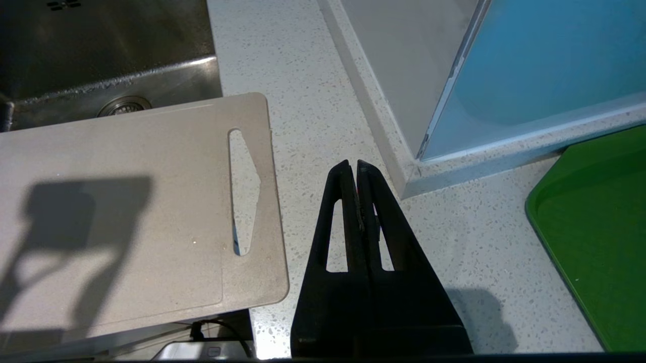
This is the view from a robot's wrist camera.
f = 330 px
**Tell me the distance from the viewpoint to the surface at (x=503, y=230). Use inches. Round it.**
13 inches

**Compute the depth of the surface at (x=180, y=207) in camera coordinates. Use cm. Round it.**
36 centimeters

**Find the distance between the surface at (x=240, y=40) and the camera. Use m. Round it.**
0.51 meters

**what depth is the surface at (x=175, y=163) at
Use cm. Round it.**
39 centimeters

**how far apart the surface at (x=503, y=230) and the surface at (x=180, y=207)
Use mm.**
353 millimeters

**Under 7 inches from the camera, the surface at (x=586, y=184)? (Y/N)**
N

